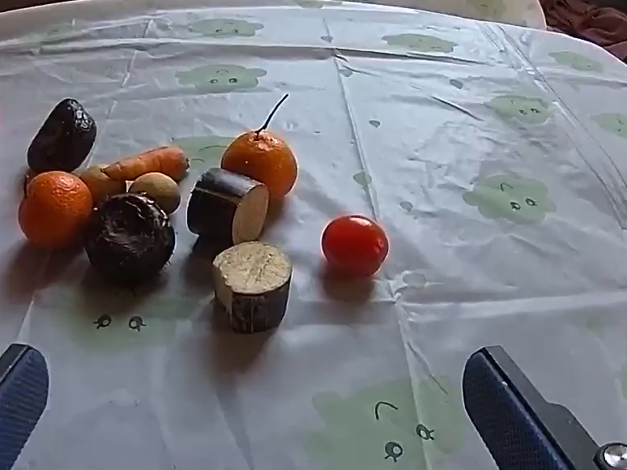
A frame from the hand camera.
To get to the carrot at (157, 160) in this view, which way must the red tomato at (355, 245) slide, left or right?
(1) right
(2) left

2

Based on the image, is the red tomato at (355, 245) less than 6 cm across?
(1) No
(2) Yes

2

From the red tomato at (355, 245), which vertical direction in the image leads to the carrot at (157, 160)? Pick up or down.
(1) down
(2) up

2

